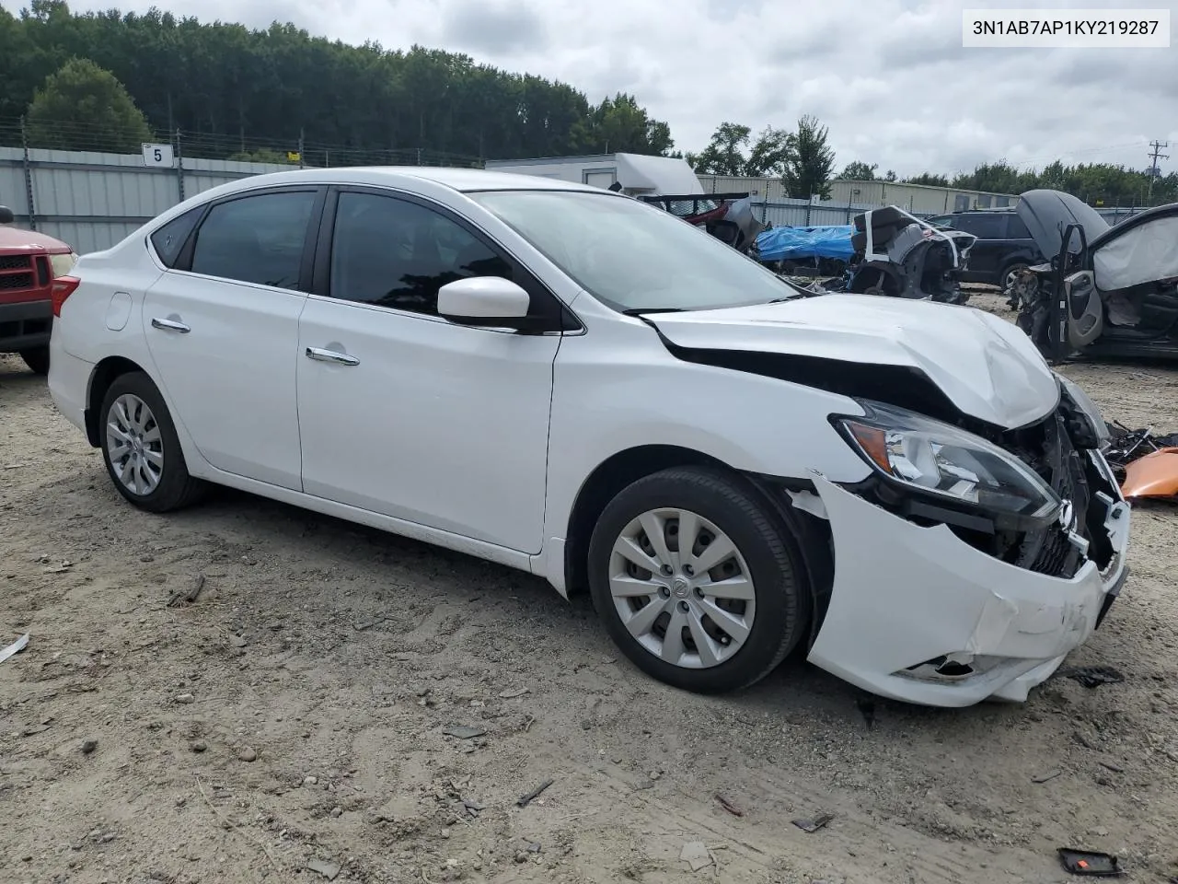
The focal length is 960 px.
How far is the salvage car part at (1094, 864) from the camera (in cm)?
240.6
